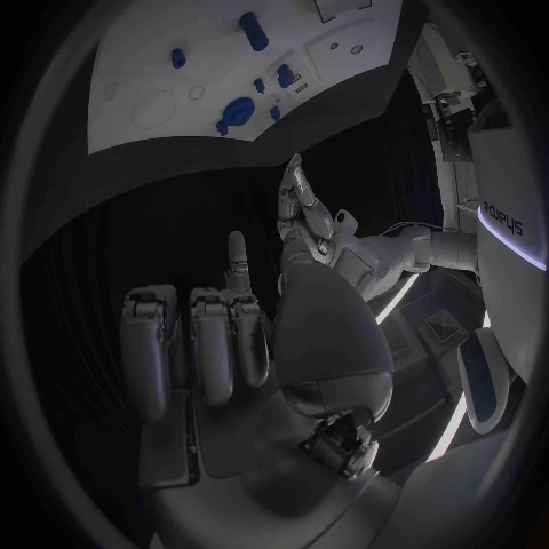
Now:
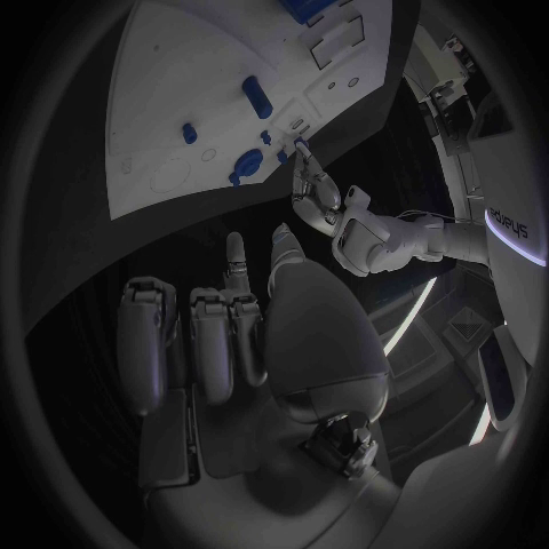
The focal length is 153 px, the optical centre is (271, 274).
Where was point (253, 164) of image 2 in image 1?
[243, 112]
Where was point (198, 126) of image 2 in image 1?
[189, 54]
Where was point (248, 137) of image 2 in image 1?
[241, 81]
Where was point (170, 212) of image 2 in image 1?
[152, 155]
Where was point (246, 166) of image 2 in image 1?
[236, 113]
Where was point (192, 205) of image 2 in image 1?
[175, 151]
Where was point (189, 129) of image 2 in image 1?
[178, 56]
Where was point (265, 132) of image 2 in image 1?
[260, 79]
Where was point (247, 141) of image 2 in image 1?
[239, 85]
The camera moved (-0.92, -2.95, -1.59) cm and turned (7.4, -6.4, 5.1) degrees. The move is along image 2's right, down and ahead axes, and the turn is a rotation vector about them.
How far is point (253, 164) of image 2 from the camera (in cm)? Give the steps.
Match in image 1: (243, 112)
Lens distortion: too large to triangulate
Depth by eye ≈ 26.6 cm
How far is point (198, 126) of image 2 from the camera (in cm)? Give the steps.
Match in image 1: (189, 54)
Lens distortion: too large to triangulate
Depth by eye ≈ 12.2 cm
